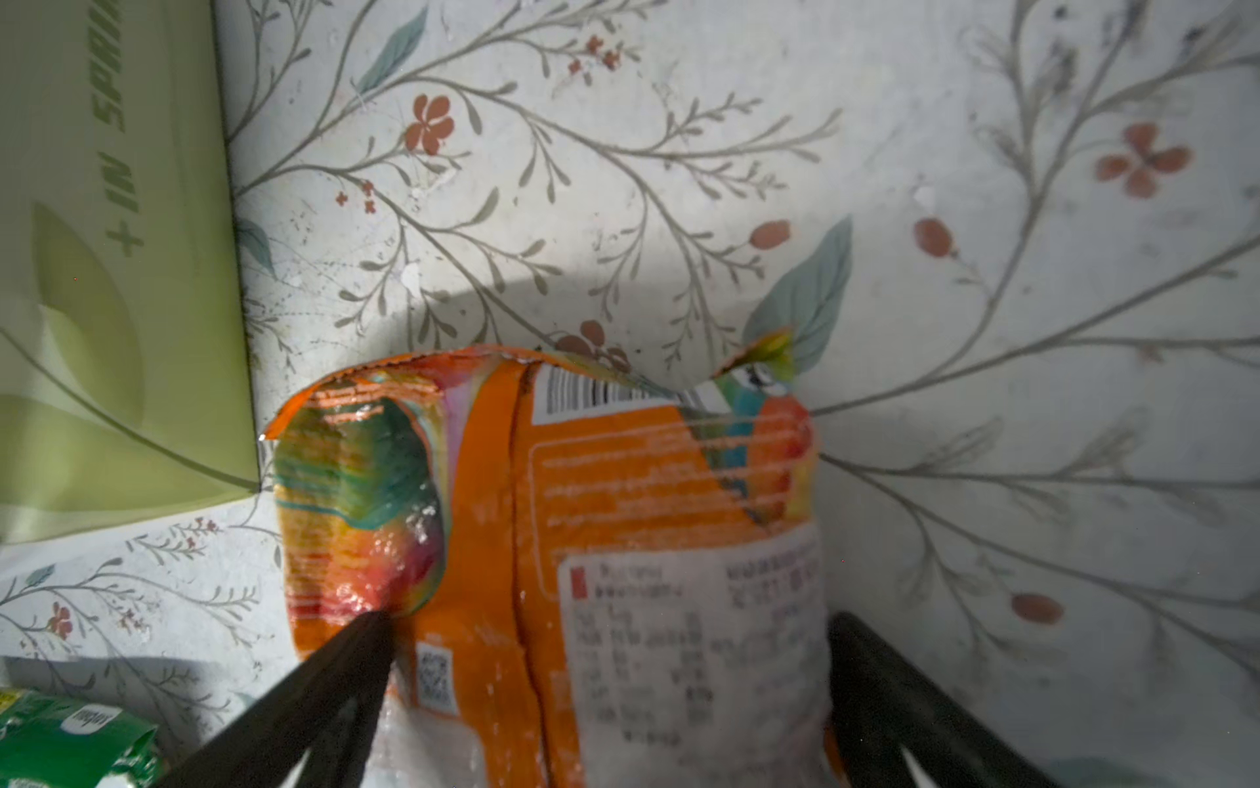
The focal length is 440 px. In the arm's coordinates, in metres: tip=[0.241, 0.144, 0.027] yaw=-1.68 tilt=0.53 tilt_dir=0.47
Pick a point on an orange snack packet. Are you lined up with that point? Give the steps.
Orange snack packet: at (571, 521)
Where the gripper would land: (602, 637)
Gap right in the picture ≈ 0.001 m
Gap up in the picture ≈ 0.030 m
Picture right, in the arm's axes = (cos(yaw), sin(yaw)) = (cos(-1.68), sin(-1.68)) = (-0.109, -0.994)
Picture up, in the arm's axes = (-sin(yaw), cos(yaw)) = (0.994, -0.109)
Move = gap right × picture right + gap up × picture up = 0.001 × (-0.109, -0.994) + 0.030 × (0.994, -0.109) = (0.030, -0.004) m
Target = tip + move = (0.241, 0.144) + (0.030, -0.004) = (0.271, 0.140) m
Length of the move = √(0.030² + (-0.004)²) = 0.030 m
Lined up (within 0.02 m)? 0.030 ≥ 0.02, so no
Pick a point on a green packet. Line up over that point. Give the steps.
Green packet: at (85, 737)
Where the gripper would land: (602, 637)
Gap right in the picture ≈ -0.181 m
Gap up in the picture ≈ -0.061 m
Picture right, in the arm's axes = (cos(yaw), sin(yaw)) = (cos(-1.68), sin(-1.68)) = (-0.109, -0.994)
Picture up, in the arm's axes = (-sin(yaw), cos(yaw)) = (0.994, -0.109)
Move = gap right × picture right + gap up × picture up = -0.181 × (-0.109, -0.994) + (-0.061) × (0.994, -0.109) = (-0.041, 0.187) m
Target = tip + move = (0.241, 0.144) + (-0.041, 0.187) = (0.200, 0.331) m
Length of the move = √((-0.041)² + 0.187²) = 0.191 m
Lined up before moving (within 0.02 m)? 0.191 ≥ 0.02, so no
